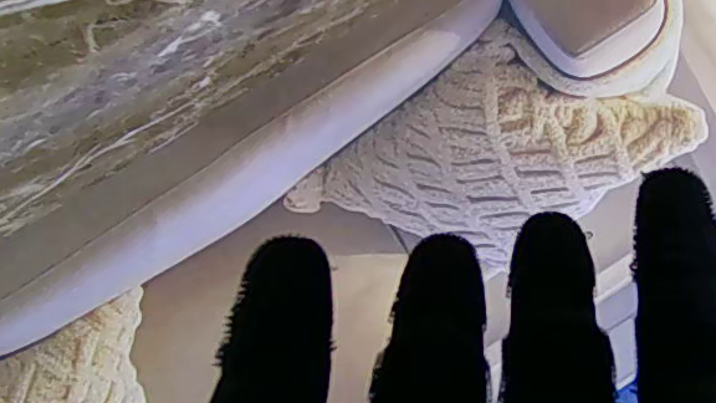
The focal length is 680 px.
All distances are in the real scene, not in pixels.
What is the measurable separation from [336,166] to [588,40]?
0.695ft

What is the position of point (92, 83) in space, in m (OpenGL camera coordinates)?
(-0.127, 0.059, -0.382)

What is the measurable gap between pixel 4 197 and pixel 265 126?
16.5 cm

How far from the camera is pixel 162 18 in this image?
34.0 cm

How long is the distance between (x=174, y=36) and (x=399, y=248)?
0.719 ft

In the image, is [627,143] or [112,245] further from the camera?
[112,245]

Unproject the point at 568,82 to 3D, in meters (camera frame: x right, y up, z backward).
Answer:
(0.153, 0.087, -0.474)

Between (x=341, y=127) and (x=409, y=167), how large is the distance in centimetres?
6.0

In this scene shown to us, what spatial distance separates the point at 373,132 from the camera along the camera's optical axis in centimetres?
52.9

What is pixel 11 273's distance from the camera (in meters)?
0.596

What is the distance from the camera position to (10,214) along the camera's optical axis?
547 mm

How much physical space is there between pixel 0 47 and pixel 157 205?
0.889ft

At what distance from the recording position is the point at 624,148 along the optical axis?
0.453m

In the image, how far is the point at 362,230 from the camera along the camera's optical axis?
52.6 centimetres

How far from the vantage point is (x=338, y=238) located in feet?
1.747

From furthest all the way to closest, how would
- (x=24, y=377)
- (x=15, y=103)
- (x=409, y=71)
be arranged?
1. (x=24, y=377)
2. (x=409, y=71)
3. (x=15, y=103)

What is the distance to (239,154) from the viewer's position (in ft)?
1.780

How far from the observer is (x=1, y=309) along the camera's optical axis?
0.597 m

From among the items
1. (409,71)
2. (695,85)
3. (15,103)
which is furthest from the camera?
(409,71)

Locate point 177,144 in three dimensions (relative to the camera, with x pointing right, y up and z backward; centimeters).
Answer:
(-12.9, 4.3, -56.1)

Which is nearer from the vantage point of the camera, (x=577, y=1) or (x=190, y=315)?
(x=577, y=1)

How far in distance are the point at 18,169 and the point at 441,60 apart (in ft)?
0.904

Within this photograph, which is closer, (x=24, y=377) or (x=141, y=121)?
(x=141, y=121)
